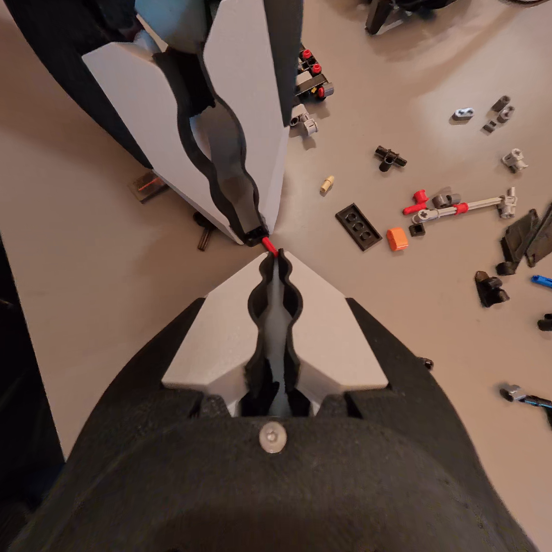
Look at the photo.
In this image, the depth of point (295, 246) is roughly 0.159 meters.
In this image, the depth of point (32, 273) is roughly 0.150 meters.
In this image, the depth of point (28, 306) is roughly 0.145 meters.
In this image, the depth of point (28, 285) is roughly 0.148 meters.
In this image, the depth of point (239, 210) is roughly 0.164 meters.
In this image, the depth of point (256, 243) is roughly 0.157 meters.
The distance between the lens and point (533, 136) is 0.183 meters.
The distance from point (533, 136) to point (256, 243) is 0.233 meters.
